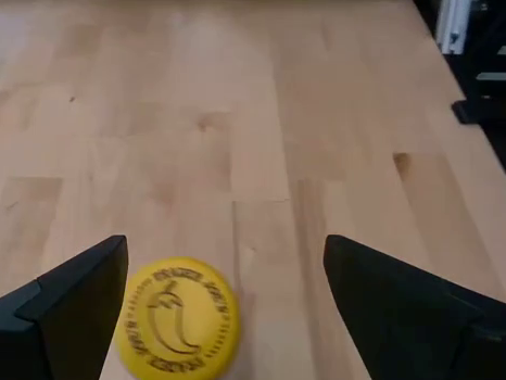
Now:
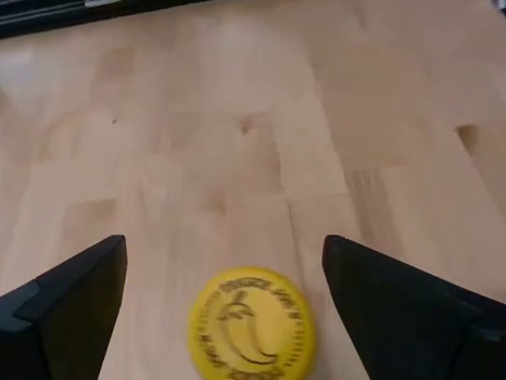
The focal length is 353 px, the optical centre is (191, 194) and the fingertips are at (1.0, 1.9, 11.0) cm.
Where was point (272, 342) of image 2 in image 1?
[196, 333]
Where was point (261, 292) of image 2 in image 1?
[192, 284]
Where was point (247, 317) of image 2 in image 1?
[175, 306]
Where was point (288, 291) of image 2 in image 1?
[218, 285]
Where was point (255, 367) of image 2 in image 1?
[177, 356]
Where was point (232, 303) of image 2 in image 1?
[163, 292]
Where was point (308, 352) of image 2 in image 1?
[230, 345]
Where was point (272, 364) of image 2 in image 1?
[193, 354]
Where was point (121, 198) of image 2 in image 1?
[69, 178]
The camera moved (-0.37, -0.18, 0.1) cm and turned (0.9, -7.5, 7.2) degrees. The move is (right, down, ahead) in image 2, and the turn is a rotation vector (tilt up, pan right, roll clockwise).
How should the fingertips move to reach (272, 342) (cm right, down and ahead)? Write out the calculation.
In image 1: (196, 333)
Lens distortion: small
With the camera's turn undone = (196, 333) rotated by (-0.9, 7.5, -7.2) degrees = (261, 337)
Disparity in x = 261 - 272 = -11 px
Pixels from centre = 261 - 191 = 70 px
Depth = (focal length × move right - pixels from centre × move ahead) / disparity = (353 × (-0.37) - 70 × 0.1) / (-11) = (-130.61 - 7) / (-11) = -137.61 / (-11) = 12.5 cm
Right of the camera = (x - centre x) × depth / focal length = (272 - 191) × 12.5 / 353 = 2.9 cm
Down from the camera = (y - centre y) × depth / focal length = (342 - 194) × 12.5 / 353 = 5.2 cm
Offset = (right, down, depth) - fingertips = (2.9, 5.2, 12.5) - (1.0, 1.9, 11.0) = (1.9, 3.3, 1.5) cm
Between the fingers? no
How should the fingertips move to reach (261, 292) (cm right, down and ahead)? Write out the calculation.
In image 1: (192, 284)
Lens distortion: small
With the camera's turn undone = (192, 284) rotated by (-0.9, 7.5, -7.2) degrees = (250, 287)
Disparity in x = 250 - 261 = -11 px
Pixels from centre = 250 - 191 = 59 px
Depth = (focal length × move right - pixels from centre × move ahead) / disparity = (353 × (-0.37) - 59 × 0.1) / (-11) = (-130.61 - 5.9) / (-11) = -136.51 / (-11) = 12.4 cm
Right of the camera = (x - centre x) × depth / focal length = (261 - 191) × 12.4 / 353 = 2.5 cm
Down from the camera = (y - centre y) × depth / focal length = (292 - 194) × 12.4 / 353 = 3.4 cm
Offset = (right, down, depth) - fingertips = (2.5, 3.4, 12.4) - (1.0, 1.9, 11.0) = (1.5, 1.5, 1.4) cm
Between the fingers? no
